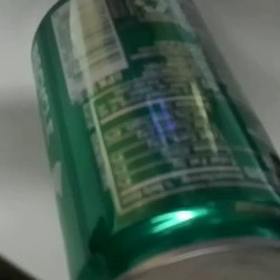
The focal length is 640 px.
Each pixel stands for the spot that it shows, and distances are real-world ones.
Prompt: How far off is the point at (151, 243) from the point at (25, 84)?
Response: About 96 mm apart.

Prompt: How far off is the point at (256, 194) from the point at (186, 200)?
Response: About 15 mm apart.

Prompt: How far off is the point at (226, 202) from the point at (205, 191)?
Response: About 4 mm apart.

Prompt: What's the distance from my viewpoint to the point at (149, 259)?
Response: Depth: 132 mm.

